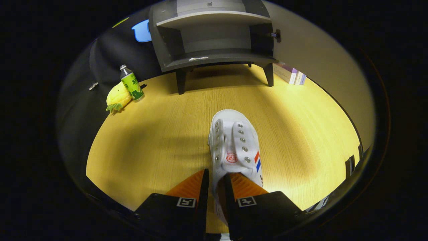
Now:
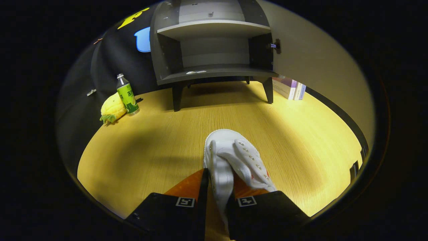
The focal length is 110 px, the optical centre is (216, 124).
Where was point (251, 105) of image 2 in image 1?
[252, 87]
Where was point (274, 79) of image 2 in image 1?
[275, 64]
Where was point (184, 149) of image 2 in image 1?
[190, 129]
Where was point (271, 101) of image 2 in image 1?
[271, 85]
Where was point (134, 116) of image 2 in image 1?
[140, 102]
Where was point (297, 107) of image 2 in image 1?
[297, 91]
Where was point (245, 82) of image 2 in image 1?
[247, 65]
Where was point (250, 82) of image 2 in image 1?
[252, 65]
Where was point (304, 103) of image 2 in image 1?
[304, 88]
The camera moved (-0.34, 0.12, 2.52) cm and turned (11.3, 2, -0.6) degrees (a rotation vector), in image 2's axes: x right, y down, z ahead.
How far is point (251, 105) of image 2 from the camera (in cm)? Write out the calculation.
In image 1: (252, 87)
Lens distortion: too large to triangulate
Estimated depth ≈ 33.6 cm
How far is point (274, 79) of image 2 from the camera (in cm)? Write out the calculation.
In image 1: (275, 64)
Lens distortion: too large to triangulate
Estimated depth ≈ 40.6 cm
